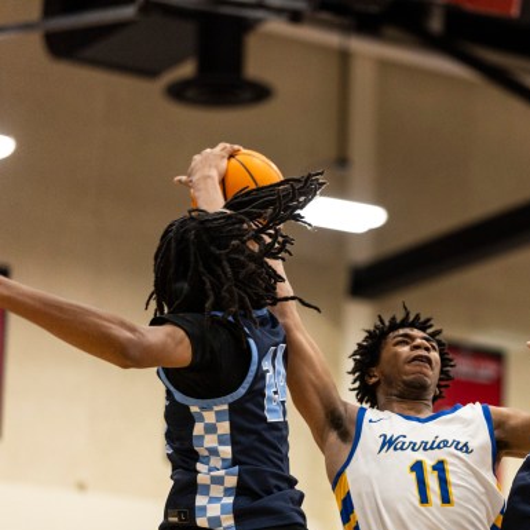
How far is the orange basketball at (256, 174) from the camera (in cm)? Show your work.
Edges: (222, 190), (279, 169)
True span ≈ 22.5 cm
Span in the image = √((279 - 222)² + (190 - 169)²) = 61 px
Focal length ≈ 1580 px
Depth = focal length × true span / span in the image = 1580 × 22.5 / 61 = 582.8 cm
